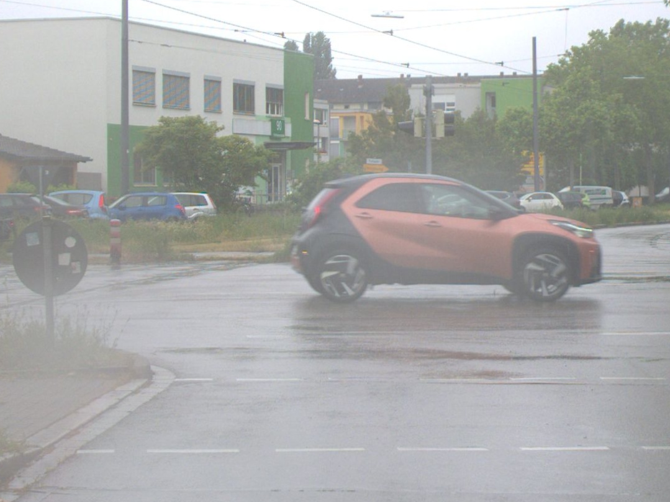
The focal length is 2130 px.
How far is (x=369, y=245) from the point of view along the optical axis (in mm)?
25203

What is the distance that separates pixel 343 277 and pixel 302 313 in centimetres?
168

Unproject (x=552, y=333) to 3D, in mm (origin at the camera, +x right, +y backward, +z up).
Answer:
(2126, -20724, -797)

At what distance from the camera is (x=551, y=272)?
25.4 meters

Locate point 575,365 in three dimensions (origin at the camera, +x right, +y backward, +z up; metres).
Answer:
(1.96, -17.35, -0.93)

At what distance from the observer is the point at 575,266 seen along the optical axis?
25.5m

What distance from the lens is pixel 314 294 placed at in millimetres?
25069

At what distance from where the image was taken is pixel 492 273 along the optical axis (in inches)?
1004

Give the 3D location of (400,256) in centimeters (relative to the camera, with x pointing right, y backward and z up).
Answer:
(77, -2519, -7)

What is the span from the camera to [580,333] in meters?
20.9

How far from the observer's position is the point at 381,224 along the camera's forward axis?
82.7 ft

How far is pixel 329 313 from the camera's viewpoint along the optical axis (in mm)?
23626

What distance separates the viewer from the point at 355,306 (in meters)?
24.5
